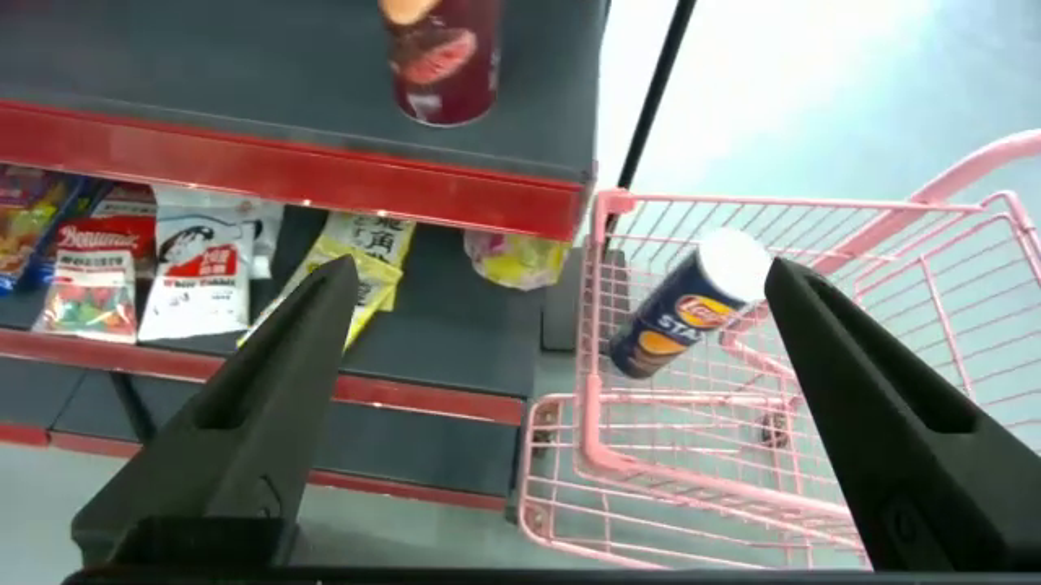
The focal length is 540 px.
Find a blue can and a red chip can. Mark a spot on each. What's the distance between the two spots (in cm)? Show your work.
Blue can: at (718, 278), depth ≈ 43.8 cm
Red chip can: at (443, 30), depth ≈ 27.3 cm
Difference in the image plane ≈ 23.6 cm
Depth difference = 43.8 − 27.3 = 16.5 cm
Straight-line distance = √(difference in the image plane² + depth difference²) = √(23.6² + 16.5²) = 28.8 cm
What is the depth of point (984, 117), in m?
1.905
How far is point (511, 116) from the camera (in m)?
0.338
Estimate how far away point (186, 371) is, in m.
0.695
